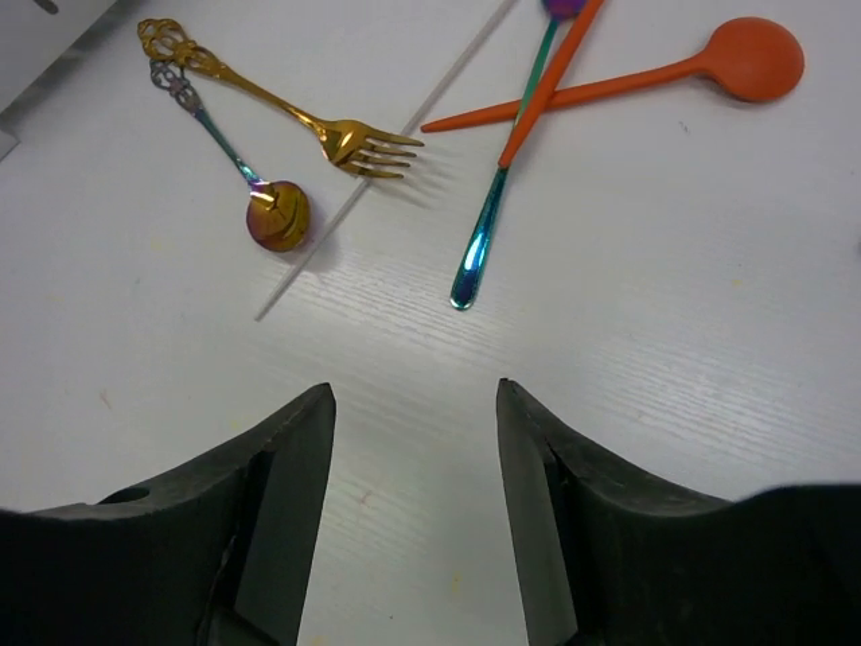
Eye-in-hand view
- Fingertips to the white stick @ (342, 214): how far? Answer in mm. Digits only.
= 147
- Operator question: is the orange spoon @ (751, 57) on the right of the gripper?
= Yes
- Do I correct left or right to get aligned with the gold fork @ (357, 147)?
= left
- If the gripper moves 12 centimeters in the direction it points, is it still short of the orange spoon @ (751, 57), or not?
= Yes
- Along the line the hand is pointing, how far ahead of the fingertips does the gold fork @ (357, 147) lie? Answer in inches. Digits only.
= 6.4
